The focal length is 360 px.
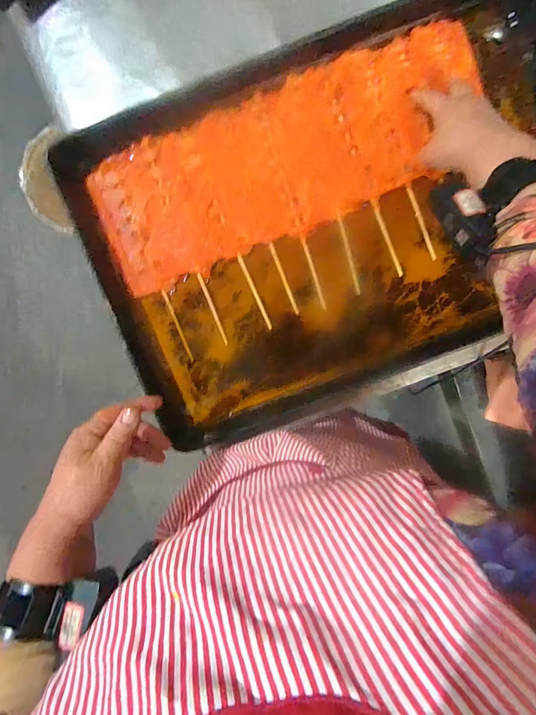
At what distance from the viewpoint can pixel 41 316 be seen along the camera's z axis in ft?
4.426

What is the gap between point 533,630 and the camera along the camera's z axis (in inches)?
5.94

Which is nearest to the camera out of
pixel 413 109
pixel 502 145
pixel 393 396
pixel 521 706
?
pixel 521 706

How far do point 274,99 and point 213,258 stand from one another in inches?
8.16

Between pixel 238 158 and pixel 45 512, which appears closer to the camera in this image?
pixel 45 512

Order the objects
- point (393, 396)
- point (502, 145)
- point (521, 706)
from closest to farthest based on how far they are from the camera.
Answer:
1. point (521, 706)
2. point (502, 145)
3. point (393, 396)

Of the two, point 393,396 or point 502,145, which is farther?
point 393,396

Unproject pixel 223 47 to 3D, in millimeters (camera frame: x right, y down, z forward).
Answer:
(-54, -387, 424)

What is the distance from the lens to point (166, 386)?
0.504 metres

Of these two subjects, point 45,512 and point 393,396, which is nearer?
point 45,512

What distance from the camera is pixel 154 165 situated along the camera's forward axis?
0.441 m

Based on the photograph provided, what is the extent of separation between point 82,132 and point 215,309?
10.58 inches

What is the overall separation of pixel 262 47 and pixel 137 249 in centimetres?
29.7

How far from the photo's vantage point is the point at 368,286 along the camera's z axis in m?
0.474

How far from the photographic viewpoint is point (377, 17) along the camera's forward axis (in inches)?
15.21

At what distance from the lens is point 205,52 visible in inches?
16.77

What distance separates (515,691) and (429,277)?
0.416 metres

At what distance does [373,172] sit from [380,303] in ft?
0.549

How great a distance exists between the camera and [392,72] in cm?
40.8

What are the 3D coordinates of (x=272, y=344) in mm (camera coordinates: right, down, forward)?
(8, -20, 490)

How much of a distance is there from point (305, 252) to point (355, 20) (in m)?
0.274

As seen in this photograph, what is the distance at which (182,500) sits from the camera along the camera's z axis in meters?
0.459

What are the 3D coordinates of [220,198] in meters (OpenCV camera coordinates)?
(-0.059, -0.203, 0.446)
